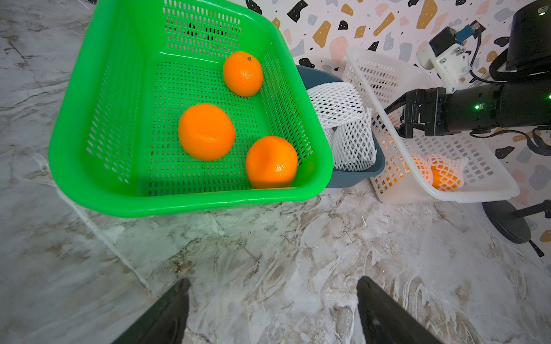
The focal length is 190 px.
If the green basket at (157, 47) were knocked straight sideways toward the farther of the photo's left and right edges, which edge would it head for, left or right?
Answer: right
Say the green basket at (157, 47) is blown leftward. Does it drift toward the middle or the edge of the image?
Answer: the edge
